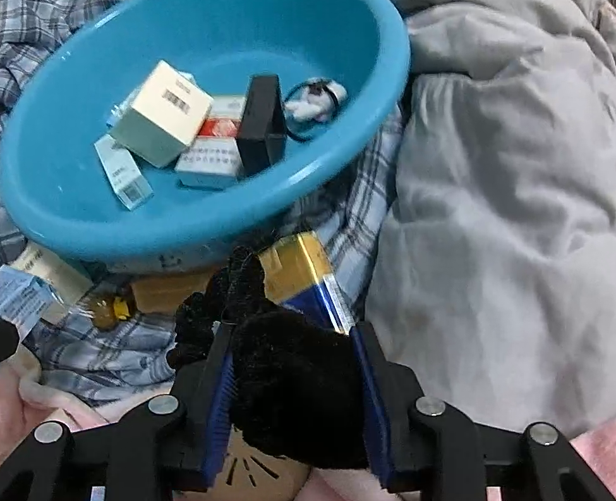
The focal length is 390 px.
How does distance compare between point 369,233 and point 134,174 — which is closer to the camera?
point 369,233

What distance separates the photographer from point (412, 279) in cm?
19.0

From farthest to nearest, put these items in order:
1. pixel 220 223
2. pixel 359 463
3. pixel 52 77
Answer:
pixel 52 77 → pixel 220 223 → pixel 359 463

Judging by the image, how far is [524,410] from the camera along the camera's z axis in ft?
0.456

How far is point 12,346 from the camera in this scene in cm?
13.5

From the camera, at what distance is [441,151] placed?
221mm

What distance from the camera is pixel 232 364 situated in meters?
0.100

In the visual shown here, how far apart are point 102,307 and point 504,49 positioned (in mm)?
326

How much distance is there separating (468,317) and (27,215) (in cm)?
25.8

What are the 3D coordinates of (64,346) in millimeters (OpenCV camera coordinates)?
(-185, 76, 249)

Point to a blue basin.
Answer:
[53, 202]

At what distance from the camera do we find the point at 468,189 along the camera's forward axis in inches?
8.03

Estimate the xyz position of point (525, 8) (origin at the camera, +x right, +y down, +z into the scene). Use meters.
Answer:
(0.178, -0.190, 0.230)

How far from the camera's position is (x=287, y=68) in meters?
0.364

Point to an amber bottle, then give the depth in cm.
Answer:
(103, 312), 25.7 cm

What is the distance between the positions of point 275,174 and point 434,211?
87mm

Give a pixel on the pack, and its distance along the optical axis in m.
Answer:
(2, 303), 0.140 m

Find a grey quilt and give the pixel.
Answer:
[546,158]

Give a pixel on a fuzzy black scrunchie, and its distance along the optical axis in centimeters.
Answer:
(293, 372), 9.7 centimeters

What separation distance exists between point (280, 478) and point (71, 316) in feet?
0.685

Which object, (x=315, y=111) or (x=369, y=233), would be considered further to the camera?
(x=315, y=111)

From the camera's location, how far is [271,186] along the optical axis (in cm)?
18.4
